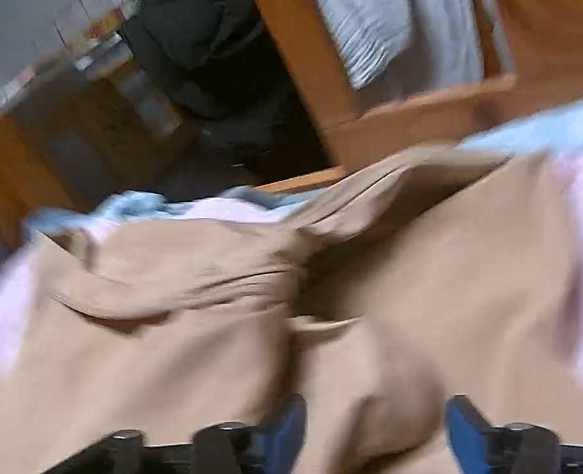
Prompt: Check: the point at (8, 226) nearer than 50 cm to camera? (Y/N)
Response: N

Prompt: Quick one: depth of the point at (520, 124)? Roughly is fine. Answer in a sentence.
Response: The camera sees the point at (520, 124) at a depth of 32 cm.

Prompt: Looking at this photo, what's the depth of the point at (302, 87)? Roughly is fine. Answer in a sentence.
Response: Looking through the camera, the point at (302, 87) is about 40 cm away.

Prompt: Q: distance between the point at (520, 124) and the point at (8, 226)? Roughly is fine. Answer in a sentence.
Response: A straight line from the point at (520, 124) to the point at (8, 226) would be 70 cm long.

